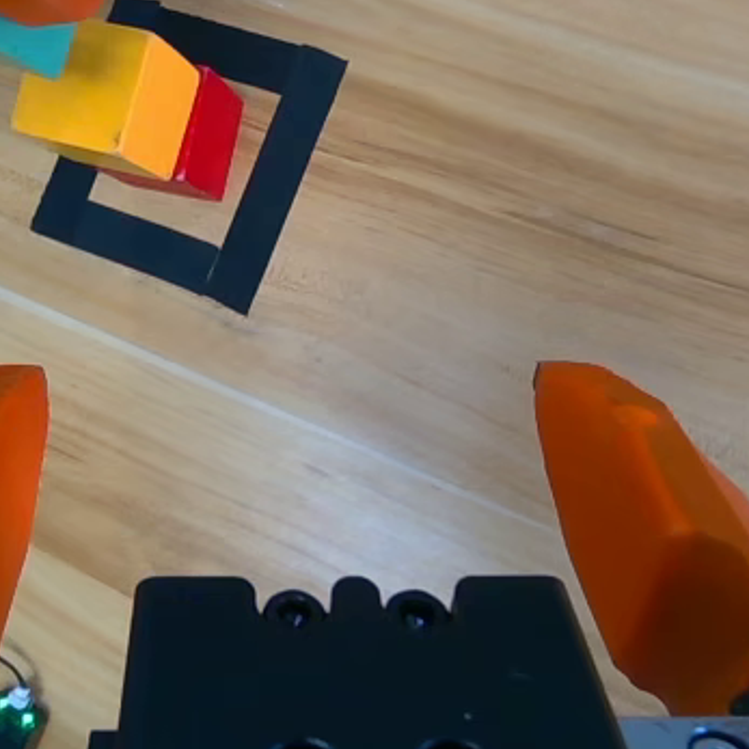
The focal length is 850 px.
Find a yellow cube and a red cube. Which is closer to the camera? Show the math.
Yellow cube: pixel (117, 113), depth ~ 25.2 cm
Red cube: pixel (212, 128), depth ~ 30.0 cm
Compare the depths: 25.2 < 30.0
Closer to the camera: yellow cube
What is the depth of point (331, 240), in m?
0.313
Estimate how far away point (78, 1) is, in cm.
20.4
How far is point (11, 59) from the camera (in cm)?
21.1
